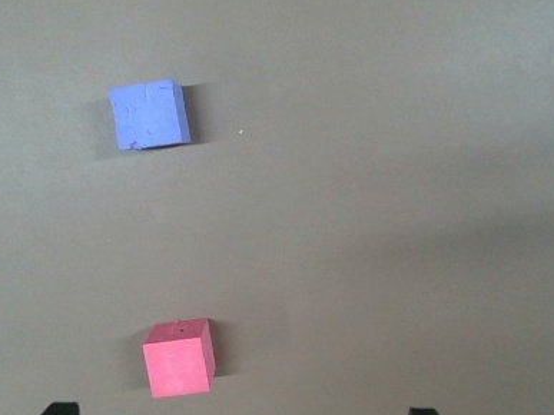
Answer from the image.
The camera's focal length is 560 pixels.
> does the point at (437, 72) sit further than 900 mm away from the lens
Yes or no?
No.
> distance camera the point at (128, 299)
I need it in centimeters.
61.0 cm.
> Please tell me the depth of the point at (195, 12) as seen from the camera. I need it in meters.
0.574 m.
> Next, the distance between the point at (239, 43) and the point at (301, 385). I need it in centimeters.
37.9 cm.
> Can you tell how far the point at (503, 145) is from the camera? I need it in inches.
23.3 in.
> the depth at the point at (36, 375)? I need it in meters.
0.619 m.
